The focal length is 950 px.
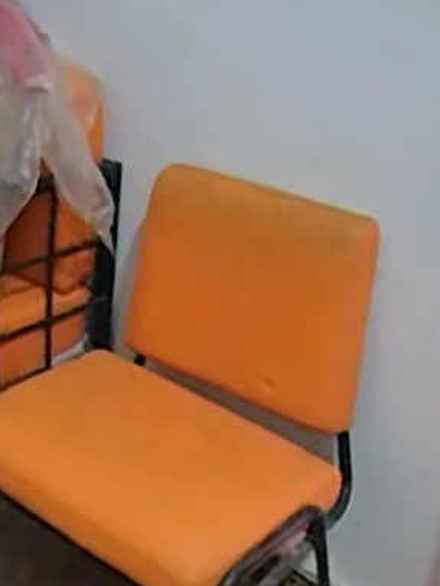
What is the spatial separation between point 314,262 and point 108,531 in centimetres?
47.6

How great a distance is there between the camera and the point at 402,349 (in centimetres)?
152.0

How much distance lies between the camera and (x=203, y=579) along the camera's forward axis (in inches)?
44.15

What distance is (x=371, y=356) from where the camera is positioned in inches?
62.18

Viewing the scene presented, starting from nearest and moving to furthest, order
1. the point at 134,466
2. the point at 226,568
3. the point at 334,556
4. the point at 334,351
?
the point at 226,568 → the point at 134,466 → the point at 334,351 → the point at 334,556

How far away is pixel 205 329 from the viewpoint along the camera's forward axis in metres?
1.57

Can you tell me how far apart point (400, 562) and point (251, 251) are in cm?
55.7

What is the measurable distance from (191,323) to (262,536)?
494mm

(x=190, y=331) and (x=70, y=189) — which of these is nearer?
(x=70, y=189)

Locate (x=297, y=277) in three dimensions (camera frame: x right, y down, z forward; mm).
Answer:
(112, -21, 1399)

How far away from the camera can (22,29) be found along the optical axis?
1362 mm

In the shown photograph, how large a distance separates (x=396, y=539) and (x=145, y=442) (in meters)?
0.47

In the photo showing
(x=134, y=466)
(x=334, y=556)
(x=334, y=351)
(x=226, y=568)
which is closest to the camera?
(x=226, y=568)

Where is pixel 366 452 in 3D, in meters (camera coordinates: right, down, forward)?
(0.247, 0.271, 1.609)

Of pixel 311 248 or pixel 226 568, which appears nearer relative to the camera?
pixel 226 568

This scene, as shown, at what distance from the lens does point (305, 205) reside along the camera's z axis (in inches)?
52.78

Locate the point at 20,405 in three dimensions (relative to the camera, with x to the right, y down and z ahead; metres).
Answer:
(-0.314, 0.177, 1.461)

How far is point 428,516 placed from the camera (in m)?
1.50

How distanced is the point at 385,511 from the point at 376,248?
486mm

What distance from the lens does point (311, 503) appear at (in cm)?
125.0

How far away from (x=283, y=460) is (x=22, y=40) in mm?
705

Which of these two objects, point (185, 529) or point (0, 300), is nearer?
point (185, 529)

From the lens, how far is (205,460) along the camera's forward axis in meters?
1.30
